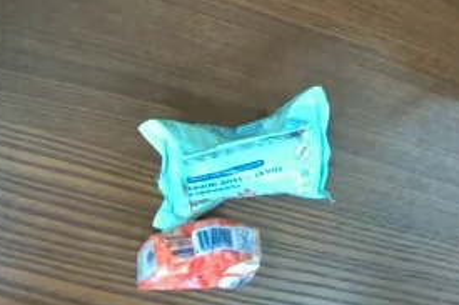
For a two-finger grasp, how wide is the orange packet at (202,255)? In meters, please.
0.041
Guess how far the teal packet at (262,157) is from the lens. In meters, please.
0.335
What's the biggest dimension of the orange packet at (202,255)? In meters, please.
0.074
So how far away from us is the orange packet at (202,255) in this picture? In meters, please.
0.330
